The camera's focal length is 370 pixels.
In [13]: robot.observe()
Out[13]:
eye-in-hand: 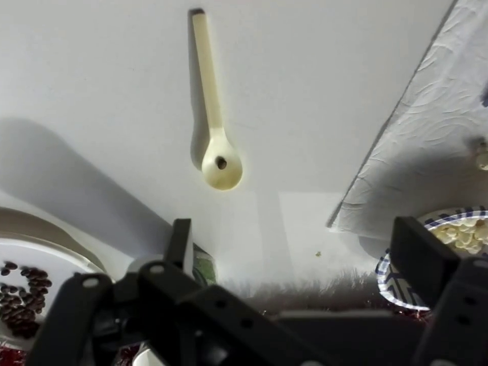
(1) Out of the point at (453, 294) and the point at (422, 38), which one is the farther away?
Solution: the point at (422, 38)
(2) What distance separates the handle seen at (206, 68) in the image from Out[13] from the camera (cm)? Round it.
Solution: 27 centimeters
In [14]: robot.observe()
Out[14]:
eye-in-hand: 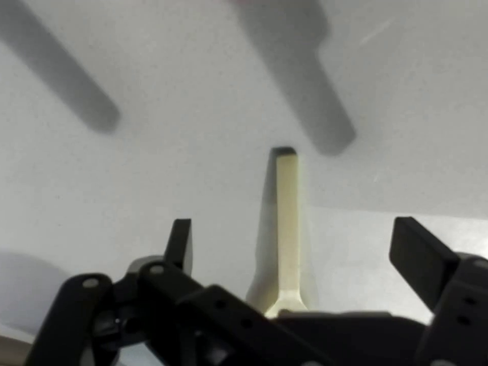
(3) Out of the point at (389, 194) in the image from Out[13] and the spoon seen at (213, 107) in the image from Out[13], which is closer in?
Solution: the spoon seen at (213, 107) in the image from Out[13]
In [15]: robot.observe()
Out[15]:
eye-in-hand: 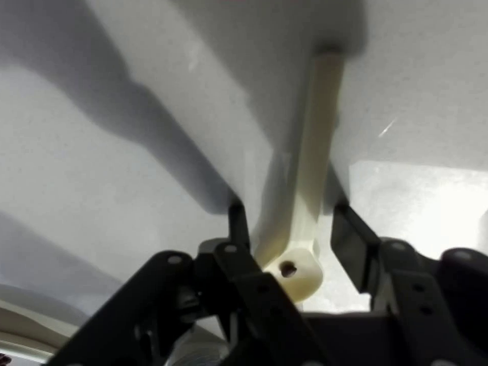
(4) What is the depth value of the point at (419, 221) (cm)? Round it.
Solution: 18 centimeters
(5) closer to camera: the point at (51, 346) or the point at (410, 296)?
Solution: the point at (410, 296)
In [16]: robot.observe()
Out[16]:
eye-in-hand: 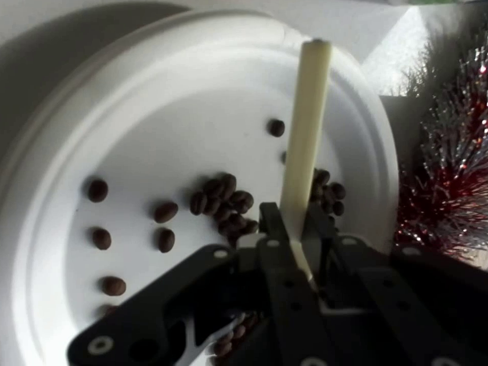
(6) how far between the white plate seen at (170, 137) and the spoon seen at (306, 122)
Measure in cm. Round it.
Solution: 6 centimeters
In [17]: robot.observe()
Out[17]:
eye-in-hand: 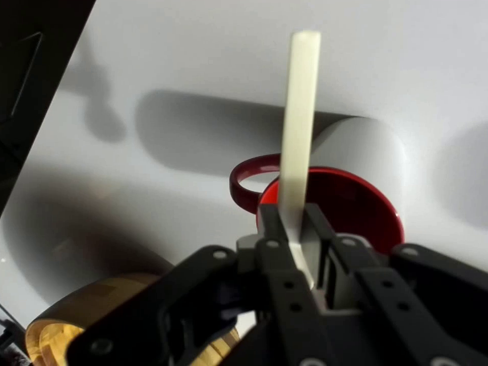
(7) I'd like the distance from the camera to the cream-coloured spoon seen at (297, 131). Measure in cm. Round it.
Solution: 15 centimeters
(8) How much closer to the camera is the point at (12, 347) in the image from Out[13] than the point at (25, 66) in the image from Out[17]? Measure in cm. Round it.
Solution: 125 centimeters
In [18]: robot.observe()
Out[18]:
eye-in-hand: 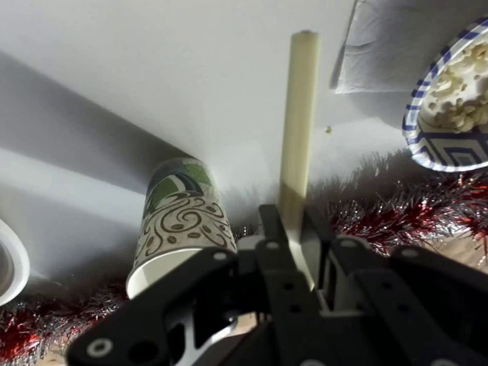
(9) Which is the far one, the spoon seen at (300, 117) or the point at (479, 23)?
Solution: the point at (479, 23)
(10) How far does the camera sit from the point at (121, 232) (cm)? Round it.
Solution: 37 centimeters
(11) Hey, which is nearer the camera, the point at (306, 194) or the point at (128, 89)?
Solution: the point at (128, 89)
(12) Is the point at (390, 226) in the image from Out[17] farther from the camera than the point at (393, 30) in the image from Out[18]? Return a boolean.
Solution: false
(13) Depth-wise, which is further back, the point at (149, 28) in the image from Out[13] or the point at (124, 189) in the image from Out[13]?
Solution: the point at (124, 189) in the image from Out[13]
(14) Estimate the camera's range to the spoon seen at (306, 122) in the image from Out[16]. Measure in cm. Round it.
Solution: 14 centimeters
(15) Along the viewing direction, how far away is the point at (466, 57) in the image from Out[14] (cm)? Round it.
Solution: 14 centimeters
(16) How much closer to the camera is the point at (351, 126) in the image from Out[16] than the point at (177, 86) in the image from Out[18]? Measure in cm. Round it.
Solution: 6 centimeters
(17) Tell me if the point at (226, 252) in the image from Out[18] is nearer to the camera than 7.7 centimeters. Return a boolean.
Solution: false
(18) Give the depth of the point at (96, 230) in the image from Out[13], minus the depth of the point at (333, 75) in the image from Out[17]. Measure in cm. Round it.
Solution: 8 centimeters
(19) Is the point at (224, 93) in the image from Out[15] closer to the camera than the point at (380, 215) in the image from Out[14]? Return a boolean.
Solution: true
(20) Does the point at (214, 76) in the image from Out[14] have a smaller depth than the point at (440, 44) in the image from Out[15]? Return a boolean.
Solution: false
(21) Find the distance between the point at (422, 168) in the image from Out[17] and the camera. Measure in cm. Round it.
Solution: 29 centimeters
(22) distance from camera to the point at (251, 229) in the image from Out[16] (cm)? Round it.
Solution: 20 centimeters
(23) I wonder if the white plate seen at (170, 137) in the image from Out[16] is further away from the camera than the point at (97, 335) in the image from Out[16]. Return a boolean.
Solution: true
